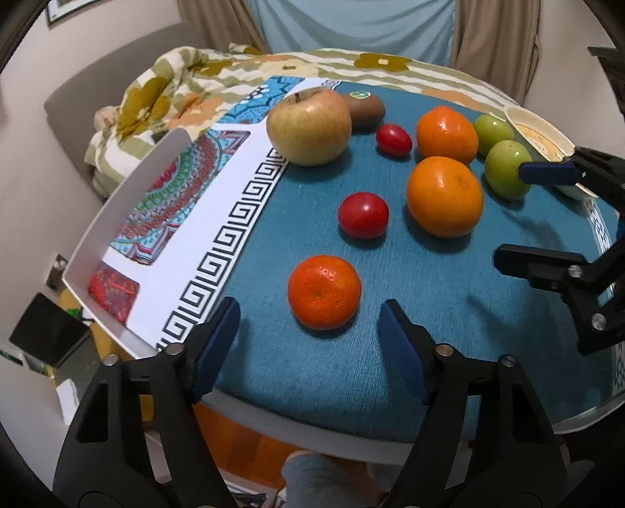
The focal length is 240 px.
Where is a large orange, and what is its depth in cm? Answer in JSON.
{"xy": [324, 290], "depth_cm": 11.4}
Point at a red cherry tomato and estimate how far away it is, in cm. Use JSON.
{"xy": [363, 212], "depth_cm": 14.4}
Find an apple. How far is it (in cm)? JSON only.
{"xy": [309, 126], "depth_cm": 16.1}
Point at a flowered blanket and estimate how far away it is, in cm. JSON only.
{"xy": [191, 87], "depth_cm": 76.5}
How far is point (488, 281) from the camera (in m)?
0.133
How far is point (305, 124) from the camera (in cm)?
16.0
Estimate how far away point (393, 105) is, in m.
0.275
